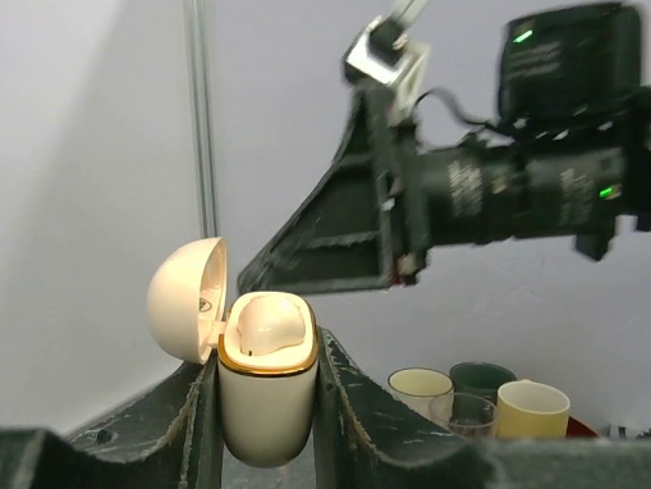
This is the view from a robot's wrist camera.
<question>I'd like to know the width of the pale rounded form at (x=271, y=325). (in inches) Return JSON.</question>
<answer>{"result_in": 0.6}</answer>
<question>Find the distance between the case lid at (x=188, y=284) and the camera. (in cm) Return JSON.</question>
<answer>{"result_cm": 10.3}</answer>
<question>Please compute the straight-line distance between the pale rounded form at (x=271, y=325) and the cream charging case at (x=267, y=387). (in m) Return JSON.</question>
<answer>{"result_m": 0.014}</answer>
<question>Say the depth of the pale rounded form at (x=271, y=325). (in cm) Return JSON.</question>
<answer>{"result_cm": 11.0}</answer>
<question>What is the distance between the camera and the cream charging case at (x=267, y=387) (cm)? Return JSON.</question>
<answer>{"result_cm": 10.2}</answer>
